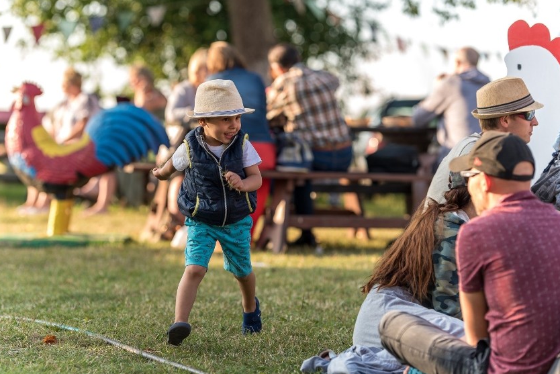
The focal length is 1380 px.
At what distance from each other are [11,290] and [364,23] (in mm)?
20004

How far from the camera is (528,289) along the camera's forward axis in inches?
198

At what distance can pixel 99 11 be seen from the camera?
27524 millimetres

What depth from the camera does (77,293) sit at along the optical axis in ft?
33.6

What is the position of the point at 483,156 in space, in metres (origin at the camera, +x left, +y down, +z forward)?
(-0.76, -0.12, 5.20)

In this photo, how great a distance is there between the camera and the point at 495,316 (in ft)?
16.9

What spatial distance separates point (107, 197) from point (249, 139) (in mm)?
7665

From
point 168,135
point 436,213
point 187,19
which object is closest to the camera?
point 436,213

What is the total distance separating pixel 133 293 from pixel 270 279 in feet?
5.02

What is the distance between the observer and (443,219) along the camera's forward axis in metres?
6.45

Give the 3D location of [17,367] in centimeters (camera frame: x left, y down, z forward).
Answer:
(127, 87, 668)

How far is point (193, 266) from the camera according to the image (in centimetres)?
765

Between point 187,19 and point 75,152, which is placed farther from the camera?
point 187,19

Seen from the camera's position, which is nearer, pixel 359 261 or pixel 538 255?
pixel 538 255

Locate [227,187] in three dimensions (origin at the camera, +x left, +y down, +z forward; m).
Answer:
(0.29, 0.00, 7.72)

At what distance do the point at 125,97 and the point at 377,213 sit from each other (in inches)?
306

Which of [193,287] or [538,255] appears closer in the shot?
[538,255]

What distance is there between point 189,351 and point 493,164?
9.03 feet

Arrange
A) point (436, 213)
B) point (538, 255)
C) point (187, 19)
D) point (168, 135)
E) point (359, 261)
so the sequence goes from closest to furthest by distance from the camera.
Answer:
point (538, 255) < point (436, 213) < point (359, 261) < point (168, 135) < point (187, 19)

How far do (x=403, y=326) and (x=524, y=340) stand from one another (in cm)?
80

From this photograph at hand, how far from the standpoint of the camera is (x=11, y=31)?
1909cm

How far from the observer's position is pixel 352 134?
1548cm

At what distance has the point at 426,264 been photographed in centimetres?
644
